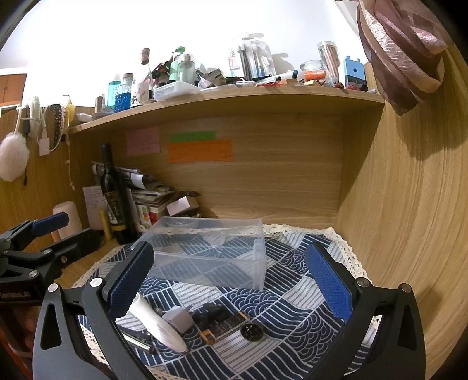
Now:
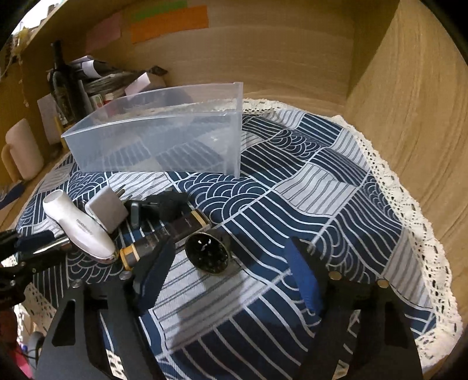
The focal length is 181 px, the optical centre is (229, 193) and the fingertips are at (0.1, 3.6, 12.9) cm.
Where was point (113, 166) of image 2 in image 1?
[172, 276]
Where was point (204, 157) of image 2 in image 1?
[239, 276]
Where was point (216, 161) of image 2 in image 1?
[247, 280]
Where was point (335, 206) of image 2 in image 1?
[317, 303]
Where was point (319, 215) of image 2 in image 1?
[308, 308]
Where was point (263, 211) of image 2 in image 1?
[277, 309]
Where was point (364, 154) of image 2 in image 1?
[345, 259]
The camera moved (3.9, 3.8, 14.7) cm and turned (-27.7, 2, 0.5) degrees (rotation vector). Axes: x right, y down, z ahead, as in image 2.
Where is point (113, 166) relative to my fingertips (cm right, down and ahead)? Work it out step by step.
Match in image 1: (172, 276)
Lens distortion: too large to triangulate
Depth by eye: about 20.3 cm
Right of the camera: about -15.5 cm
Down from the camera: about -3.7 cm
Offset = (right, down, depth) - fingertips = (-15.5, -3.7, 20.3) - (0.1, 3.6, 12.9) = (-15.6, -7.3, 7.4) cm
If I closed now, would that point be between the fingertips? no
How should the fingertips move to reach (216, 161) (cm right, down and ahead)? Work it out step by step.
Match in image 1: (247, 280)
Lens distortion: too large to triangulate
Depth by eye: about 18.9 cm
Right of the camera = (x - centre x) * depth / focal length = (216 - 229) * 18.9 / 181 = -1.4 cm
Down from the camera = (y - centre y) * depth / focal length = (161 - 193) * 18.9 / 181 = -3.3 cm
Offset = (right, down, depth) - fingertips = (-1.4, -3.3, 18.9) - (0.1, 3.6, 12.9) = (-1.5, -6.9, 6.0) cm
If I closed now, would that point be between the fingertips? no
